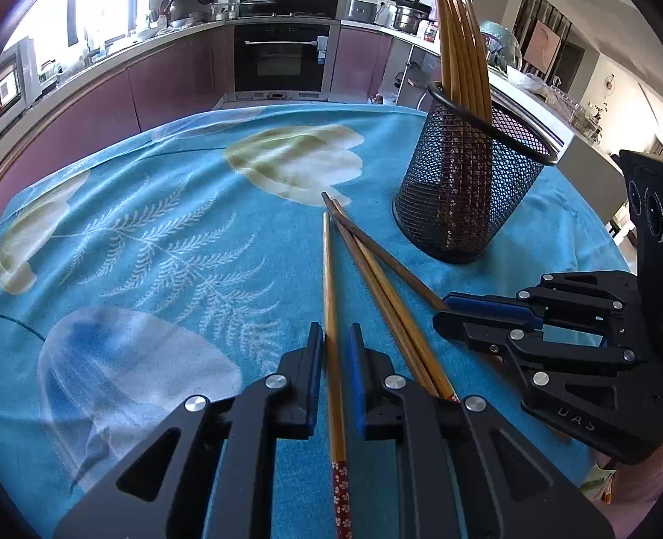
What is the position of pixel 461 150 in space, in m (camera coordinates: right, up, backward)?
(0.068, 0.061, -0.115)

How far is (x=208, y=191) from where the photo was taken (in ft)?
0.57

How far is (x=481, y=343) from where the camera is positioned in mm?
107

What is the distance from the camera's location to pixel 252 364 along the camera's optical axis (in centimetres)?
11.6

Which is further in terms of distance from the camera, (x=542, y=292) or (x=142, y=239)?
(x=142, y=239)

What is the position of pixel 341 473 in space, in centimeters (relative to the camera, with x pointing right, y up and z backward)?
(0.4, -8.8, -8.8)

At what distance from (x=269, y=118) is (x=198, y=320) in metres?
0.21

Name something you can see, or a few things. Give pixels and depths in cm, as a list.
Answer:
- built-in black oven (282, 58): 156.9 cm

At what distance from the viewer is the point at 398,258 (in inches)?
6.45

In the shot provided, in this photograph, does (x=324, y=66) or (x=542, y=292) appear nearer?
(x=542, y=292)

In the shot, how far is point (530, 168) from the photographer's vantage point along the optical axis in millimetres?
101

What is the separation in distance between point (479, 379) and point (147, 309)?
0.622 feet

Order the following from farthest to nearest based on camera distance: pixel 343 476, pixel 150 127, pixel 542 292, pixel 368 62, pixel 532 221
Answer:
1. pixel 368 62
2. pixel 150 127
3. pixel 532 221
4. pixel 542 292
5. pixel 343 476

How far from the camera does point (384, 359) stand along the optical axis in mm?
95

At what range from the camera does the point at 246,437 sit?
55 millimetres

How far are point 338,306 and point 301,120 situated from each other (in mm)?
203

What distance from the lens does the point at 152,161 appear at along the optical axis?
0.18 m

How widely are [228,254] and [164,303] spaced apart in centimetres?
4.8
